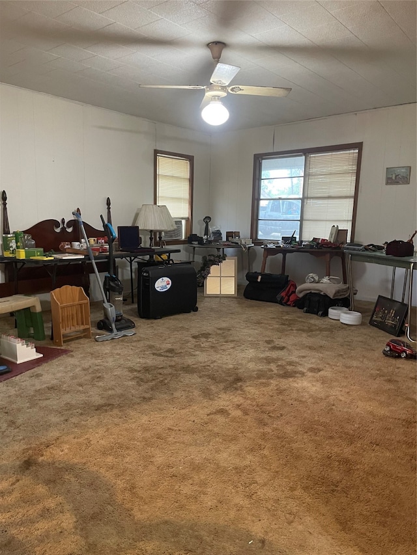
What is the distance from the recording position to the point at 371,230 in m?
5.43

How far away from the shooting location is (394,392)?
269cm

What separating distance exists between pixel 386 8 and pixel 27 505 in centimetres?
364

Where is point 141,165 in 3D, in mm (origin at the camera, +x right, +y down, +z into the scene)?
(-1040, -1746, 5859)

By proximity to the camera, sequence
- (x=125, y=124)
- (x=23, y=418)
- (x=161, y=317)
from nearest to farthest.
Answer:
(x=23, y=418) → (x=161, y=317) → (x=125, y=124)

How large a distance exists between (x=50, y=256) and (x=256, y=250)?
11.7 feet

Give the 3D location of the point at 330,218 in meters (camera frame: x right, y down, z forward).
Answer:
(1.89, -0.91, 5.85)

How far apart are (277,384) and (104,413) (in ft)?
4.05

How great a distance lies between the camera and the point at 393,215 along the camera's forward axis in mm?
5195

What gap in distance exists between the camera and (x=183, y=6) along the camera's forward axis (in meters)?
2.64

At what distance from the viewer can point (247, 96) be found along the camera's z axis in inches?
181

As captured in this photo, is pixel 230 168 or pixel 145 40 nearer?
pixel 145 40

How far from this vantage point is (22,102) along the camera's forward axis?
4.39 m

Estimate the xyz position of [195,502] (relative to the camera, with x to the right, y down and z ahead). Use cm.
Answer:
(-6, 98, 164)

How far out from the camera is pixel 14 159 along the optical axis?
4.39 metres

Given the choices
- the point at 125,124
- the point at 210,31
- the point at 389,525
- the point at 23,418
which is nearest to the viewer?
the point at 389,525

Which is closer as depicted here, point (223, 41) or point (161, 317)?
point (223, 41)

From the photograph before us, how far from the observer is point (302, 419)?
230cm

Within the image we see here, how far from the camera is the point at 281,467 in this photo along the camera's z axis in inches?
73.8

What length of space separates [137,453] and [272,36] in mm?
3228

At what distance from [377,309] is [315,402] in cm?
217

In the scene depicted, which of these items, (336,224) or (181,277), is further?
(336,224)

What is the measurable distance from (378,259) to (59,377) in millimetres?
3312
